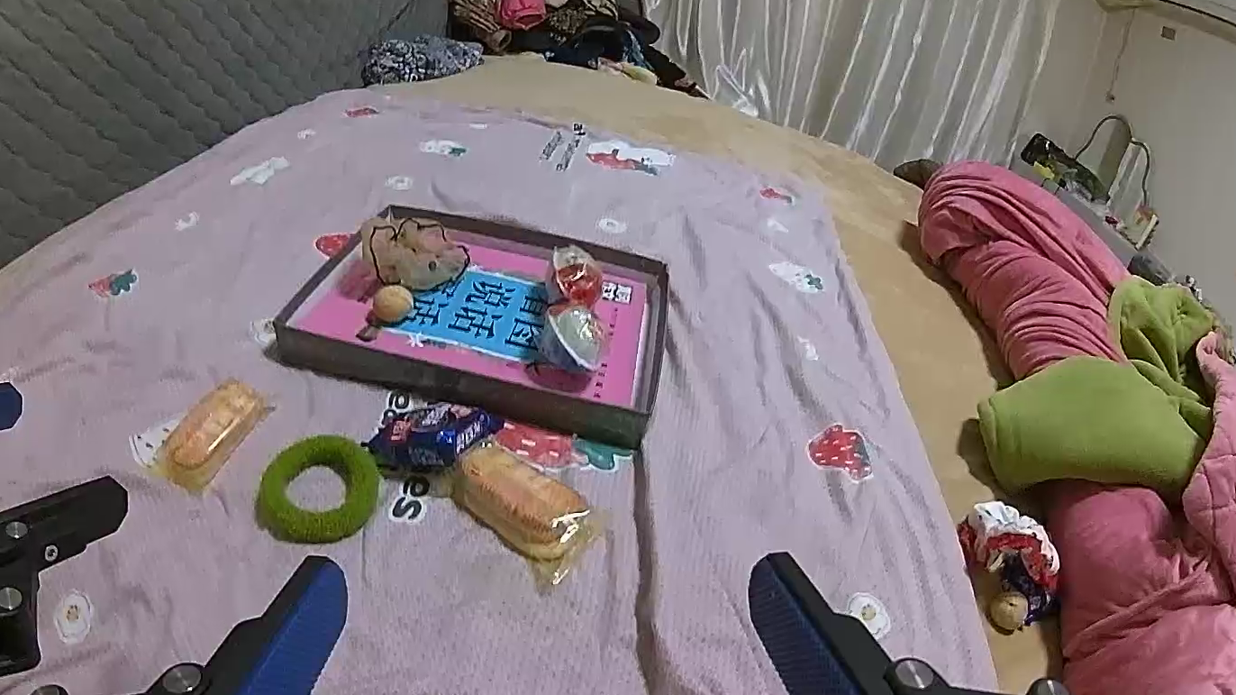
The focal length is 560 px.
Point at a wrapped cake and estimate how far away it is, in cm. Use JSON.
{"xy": [526, 504], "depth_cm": 30.6}
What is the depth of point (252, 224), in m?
0.54
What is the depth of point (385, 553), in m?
0.30
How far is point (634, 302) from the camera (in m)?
0.53
